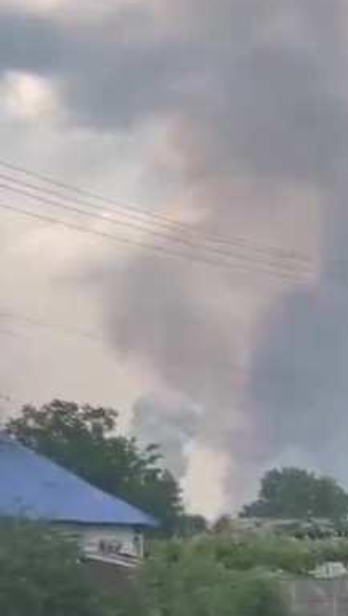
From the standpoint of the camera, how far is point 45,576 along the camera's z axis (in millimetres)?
31690

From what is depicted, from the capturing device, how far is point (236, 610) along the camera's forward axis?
109ft

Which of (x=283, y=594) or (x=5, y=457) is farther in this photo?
(x=5, y=457)

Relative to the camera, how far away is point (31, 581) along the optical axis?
31437 mm

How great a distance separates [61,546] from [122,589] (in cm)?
155

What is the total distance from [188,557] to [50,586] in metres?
2.84

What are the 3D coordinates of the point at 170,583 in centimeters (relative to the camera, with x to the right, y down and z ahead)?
(-5, 465, 3262)

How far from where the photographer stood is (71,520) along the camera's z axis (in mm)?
52583

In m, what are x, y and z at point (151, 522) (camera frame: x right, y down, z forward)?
(-0.66, 6.34, 57.19)

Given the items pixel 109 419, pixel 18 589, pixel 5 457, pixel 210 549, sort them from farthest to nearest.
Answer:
pixel 109 419
pixel 5 457
pixel 210 549
pixel 18 589

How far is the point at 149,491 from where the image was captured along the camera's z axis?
256ft

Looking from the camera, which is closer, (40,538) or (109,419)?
(40,538)

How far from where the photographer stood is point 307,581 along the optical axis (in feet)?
135

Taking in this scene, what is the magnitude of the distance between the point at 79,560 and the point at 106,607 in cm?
94

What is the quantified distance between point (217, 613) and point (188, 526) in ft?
132

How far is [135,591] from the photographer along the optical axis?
109 ft

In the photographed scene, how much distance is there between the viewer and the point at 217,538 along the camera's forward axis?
4489cm

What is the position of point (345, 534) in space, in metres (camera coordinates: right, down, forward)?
(5.59, 7.38, 62.86)

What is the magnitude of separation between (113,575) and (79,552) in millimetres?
2287

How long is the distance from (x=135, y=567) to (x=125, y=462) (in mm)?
43424

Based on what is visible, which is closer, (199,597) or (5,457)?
(199,597)

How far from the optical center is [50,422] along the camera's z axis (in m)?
79.1

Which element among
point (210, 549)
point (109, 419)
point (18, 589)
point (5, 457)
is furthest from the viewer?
point (109, 419)
